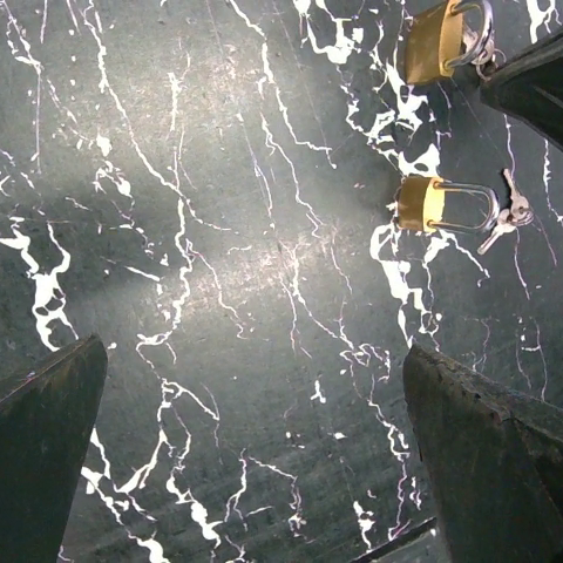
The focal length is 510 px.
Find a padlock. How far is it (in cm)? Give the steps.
Pixel: (434, 41)
Endpoints: (406, 42), (488, 42)
Apparent size = 488 - 406 = 82 px
Actual size ≈ 4.2 cm
Depth = focal length · actual size / apparent size = 510 · 4.2 / 82 = 26.1 cm
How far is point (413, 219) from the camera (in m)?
0.28
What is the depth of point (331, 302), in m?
0.30
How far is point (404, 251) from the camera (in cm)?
30.5
